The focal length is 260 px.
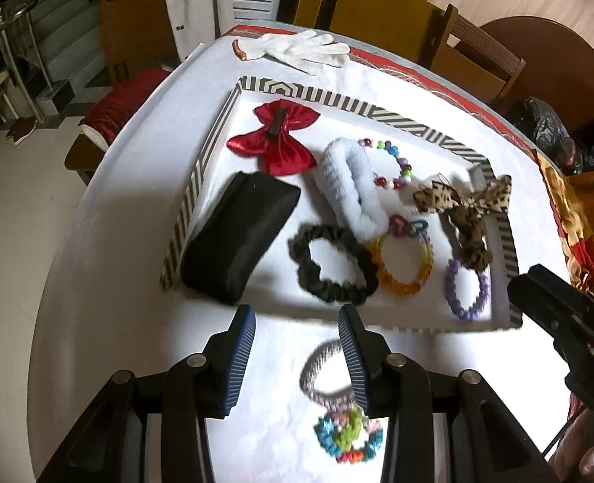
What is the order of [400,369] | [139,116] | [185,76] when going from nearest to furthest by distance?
[400,369] → [139,116] → [185,76]

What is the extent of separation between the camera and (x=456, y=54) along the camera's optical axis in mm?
574

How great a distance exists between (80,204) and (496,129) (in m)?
0.725

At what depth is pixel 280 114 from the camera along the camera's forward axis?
0.768 feet

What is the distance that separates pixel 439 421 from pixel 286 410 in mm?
160

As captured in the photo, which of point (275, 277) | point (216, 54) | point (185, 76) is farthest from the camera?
point (216, 54)

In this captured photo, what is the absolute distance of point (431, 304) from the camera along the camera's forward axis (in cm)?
21.0

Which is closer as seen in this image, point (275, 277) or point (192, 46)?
point (275, 277)

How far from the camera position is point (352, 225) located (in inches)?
7.21

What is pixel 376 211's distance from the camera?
7.30 inches

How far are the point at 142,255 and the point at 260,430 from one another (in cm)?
16.0

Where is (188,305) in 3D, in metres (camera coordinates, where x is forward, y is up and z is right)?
(0.173, -0.046, -0.079)

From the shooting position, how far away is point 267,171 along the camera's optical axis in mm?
212

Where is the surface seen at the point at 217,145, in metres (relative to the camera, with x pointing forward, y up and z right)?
(0.211, 0.085, -0.070)

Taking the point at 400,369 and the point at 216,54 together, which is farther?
the point at 216,54

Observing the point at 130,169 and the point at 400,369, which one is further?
the point at 130,169

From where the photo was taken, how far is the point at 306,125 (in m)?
0.254

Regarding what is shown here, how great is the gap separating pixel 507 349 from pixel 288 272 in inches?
10.83

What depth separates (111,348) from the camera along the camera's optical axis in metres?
0.147

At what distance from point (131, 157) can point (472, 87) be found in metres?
1.057

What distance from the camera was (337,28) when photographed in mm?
668

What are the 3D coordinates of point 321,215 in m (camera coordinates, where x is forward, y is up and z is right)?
(0.221, 0.022, 0.021)

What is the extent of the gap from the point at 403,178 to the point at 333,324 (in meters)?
0.165
